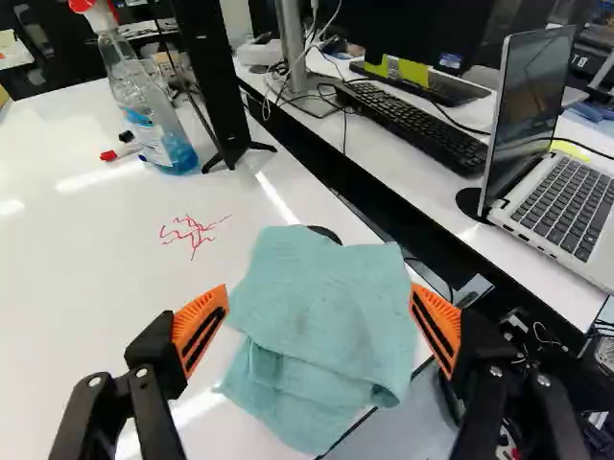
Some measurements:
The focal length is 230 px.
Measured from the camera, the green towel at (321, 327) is 0.22 m away.
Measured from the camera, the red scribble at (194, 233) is 0.35 m away.
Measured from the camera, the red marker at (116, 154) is 0.47 m away.
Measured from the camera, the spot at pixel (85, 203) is 0.39 m away.
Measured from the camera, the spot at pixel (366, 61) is 0.50 m away.
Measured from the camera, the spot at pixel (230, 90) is 0.32 m away.
